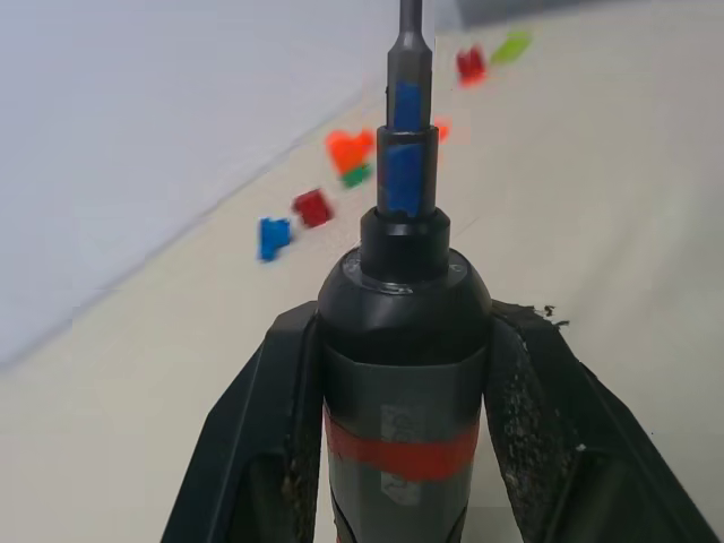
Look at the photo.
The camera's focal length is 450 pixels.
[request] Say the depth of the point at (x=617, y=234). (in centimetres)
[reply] 26.2
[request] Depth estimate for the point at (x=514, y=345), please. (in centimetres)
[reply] 7.5
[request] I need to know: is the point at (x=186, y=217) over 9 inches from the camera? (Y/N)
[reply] Y.
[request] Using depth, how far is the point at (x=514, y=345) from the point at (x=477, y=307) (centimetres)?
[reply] 1.0
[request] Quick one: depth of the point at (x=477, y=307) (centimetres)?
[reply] 8.1
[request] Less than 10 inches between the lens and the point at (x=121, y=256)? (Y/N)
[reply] N.
